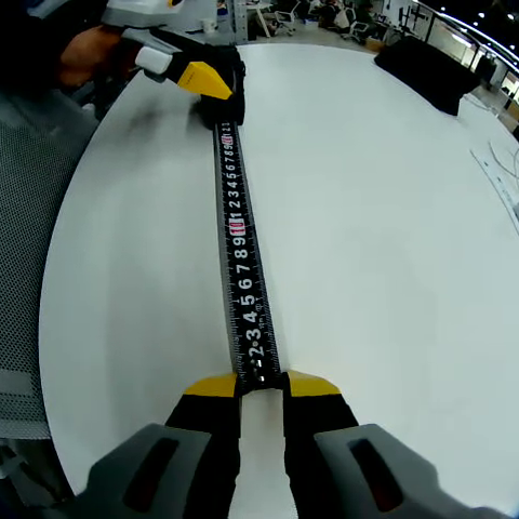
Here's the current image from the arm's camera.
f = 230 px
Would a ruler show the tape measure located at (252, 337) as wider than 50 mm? no
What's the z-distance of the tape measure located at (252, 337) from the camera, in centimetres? 12.1 cm
